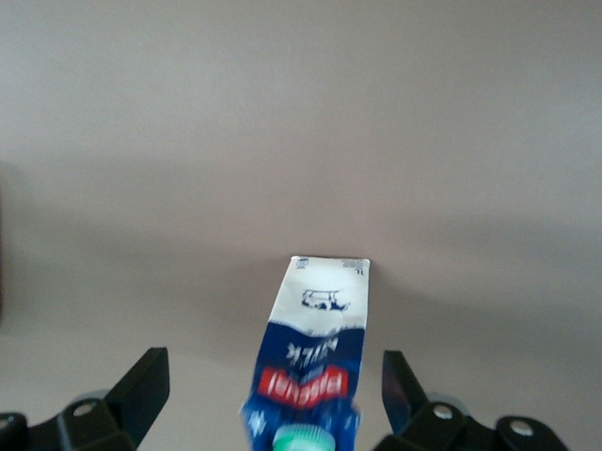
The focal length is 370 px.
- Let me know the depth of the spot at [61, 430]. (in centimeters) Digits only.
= 9.8
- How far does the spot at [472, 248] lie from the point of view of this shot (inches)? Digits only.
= 13.1
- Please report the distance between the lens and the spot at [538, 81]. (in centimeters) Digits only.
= 29.5
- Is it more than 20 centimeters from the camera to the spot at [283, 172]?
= Yes.
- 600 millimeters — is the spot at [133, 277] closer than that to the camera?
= Yes.
